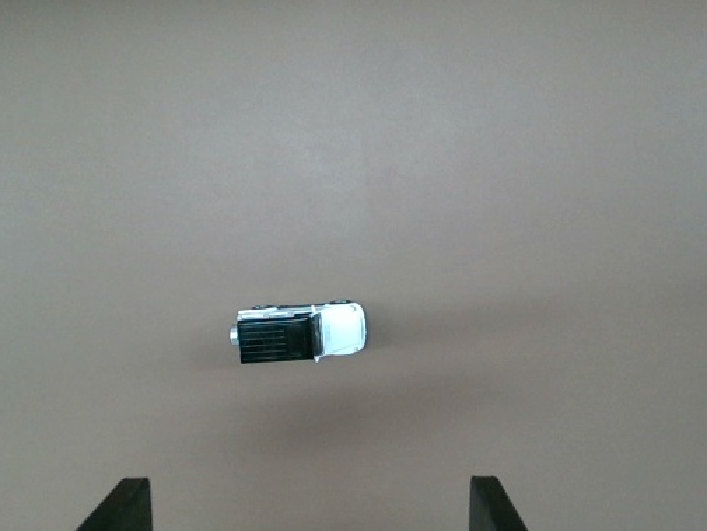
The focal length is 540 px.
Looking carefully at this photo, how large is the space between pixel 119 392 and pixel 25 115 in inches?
11.69

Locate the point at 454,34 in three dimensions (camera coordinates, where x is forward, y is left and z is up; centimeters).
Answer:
(53.5, -9.8, 22.5)

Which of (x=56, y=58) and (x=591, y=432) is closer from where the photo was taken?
(x=56, y=58)

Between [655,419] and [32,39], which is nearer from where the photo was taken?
[32,39]

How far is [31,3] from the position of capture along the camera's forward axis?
52.9 centimetres

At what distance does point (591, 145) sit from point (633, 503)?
1.266 ft

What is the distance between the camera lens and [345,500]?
578 millimetres

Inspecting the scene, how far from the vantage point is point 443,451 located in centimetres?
57.4

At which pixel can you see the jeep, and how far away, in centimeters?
(301, 335), 51.2 centimeters

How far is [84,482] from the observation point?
0.574 meters

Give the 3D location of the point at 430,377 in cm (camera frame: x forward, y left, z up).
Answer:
(56.7, -8.0, -11.8)

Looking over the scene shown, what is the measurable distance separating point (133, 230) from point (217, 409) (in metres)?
0.206

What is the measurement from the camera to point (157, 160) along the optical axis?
1.784 ft

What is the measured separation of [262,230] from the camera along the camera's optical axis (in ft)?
1.809

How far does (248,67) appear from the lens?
0.536m

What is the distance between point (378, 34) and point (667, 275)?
38.0 cm

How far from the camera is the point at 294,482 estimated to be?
22.68 inches
